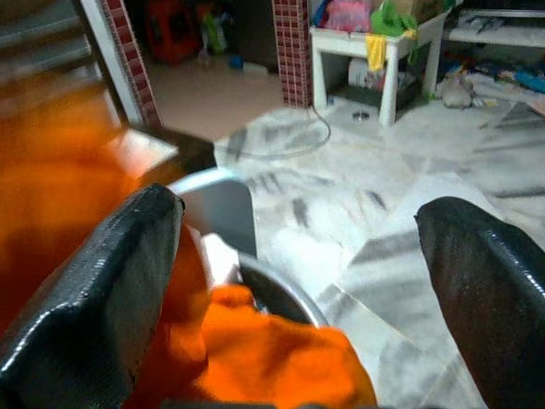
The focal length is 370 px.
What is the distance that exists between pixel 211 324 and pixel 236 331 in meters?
0.017

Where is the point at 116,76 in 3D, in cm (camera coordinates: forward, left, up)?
(116.6, 50.0, 40.9)

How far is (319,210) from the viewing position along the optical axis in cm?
132.2

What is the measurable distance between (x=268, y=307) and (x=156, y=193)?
1.045 feet

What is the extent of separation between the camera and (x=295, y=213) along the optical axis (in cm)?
132.9

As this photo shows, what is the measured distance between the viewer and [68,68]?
1.020 metres

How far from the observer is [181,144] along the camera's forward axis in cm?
95.4

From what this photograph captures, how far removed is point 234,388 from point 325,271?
2.965 feet

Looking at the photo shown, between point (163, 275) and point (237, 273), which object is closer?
point (163, 275)

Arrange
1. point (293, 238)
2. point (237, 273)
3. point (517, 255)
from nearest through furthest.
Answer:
1. point (517, 255)
2. point (237, 273)
3. point (293, 238)

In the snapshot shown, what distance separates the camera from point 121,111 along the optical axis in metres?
1.122

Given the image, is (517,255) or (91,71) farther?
(91,71)

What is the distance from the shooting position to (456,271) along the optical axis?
8.4cm

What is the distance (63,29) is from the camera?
997mm

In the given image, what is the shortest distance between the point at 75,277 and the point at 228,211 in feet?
1.398

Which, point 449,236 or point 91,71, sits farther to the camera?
point 91,71

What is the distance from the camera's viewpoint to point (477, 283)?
7.5cm

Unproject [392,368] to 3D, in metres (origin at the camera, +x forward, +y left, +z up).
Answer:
(0.876, -0.285, -0.387)

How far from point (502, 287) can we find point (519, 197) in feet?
4.694

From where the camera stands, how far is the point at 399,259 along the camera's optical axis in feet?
3.657

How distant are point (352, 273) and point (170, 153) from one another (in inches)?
24.42

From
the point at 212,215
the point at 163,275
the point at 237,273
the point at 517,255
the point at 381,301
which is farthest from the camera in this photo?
the point at 381,301

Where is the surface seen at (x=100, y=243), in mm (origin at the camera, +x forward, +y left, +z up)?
(67, 32, -7)
